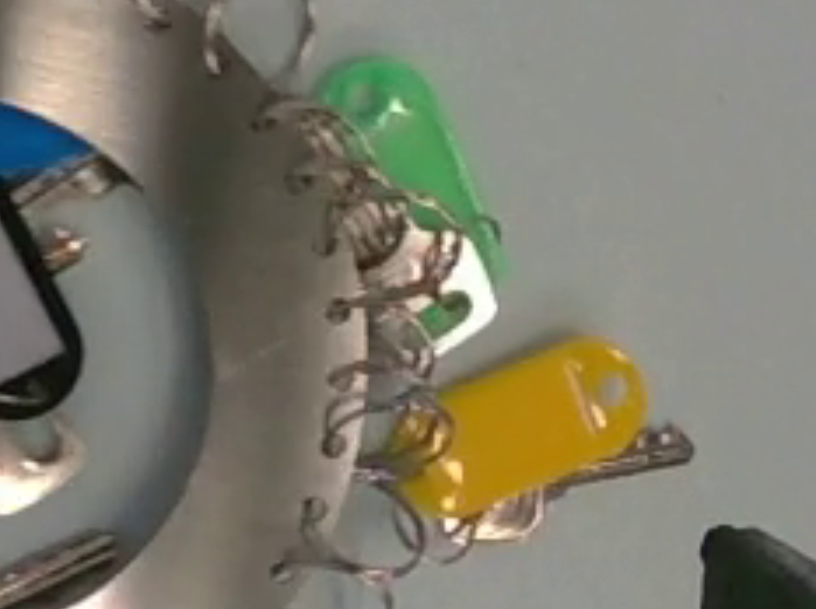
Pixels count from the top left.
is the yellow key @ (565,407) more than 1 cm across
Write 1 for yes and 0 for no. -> 1
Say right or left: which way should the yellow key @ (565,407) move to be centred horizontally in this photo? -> Left
